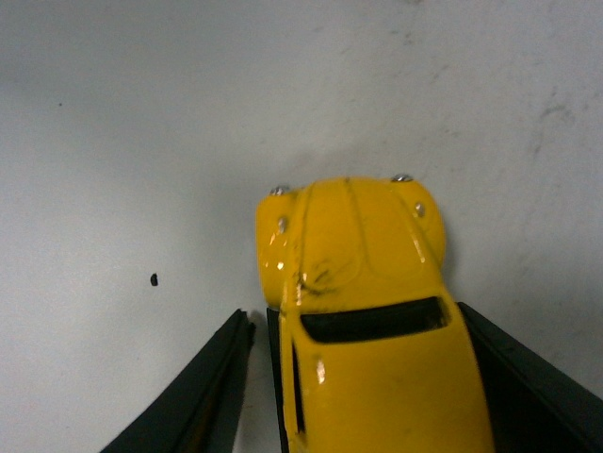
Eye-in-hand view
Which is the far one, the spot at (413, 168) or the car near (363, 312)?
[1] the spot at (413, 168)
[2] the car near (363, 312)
1
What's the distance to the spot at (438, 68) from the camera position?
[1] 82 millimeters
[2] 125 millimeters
2
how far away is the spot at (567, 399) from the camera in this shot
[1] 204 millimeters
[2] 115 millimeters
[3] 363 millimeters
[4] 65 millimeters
4
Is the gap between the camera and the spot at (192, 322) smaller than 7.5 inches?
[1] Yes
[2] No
1
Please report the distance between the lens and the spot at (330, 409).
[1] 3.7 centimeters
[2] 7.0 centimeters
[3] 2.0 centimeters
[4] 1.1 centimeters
2
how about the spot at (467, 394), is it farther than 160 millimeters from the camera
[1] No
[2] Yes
1
